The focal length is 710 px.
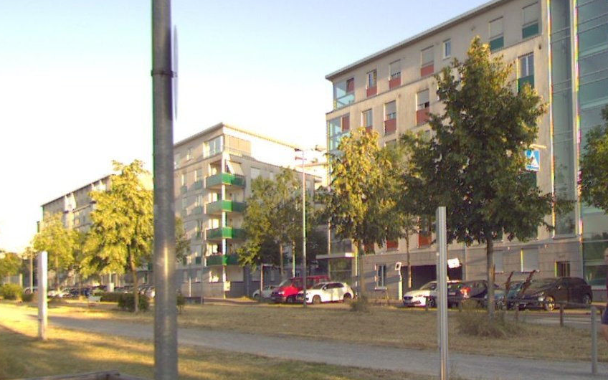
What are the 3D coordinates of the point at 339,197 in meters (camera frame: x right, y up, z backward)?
(1.32, -0.29, -25.80)

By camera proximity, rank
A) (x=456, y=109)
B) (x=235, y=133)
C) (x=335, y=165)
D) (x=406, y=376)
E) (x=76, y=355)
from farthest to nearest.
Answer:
(x=235, y=133), (x=335, y=165), (x=456, y=109), (x=76, y=355), (x=406, y=376)

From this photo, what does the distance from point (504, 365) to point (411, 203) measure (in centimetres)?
650

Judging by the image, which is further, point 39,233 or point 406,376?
point 39,233

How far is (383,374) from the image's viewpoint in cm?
973

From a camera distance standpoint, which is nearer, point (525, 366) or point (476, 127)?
point (525, 366)

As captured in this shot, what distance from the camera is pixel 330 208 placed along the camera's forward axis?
1024 inches

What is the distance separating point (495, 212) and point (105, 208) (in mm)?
19794

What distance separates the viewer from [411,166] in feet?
56.5

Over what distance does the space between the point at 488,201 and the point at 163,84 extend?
11.1m

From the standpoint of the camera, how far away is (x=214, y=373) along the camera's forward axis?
33.7 ft

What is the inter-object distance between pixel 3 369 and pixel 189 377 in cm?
248

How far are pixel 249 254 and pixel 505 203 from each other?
5747cm

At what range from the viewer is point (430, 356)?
39.3ft

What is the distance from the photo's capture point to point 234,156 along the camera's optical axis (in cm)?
7982

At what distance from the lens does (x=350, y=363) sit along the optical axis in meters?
11.2

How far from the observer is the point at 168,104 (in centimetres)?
470

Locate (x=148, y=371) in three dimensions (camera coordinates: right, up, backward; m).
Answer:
(-2.34, -2.65, -10.74)

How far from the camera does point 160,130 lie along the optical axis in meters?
4.65

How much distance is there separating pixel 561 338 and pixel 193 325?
11446 millimetres

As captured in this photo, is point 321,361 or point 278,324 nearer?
point 321,361

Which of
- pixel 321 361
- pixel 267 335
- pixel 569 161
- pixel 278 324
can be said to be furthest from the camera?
pixel 569 161

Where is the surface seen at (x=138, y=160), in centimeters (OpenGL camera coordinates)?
(-727, 120, -3228)
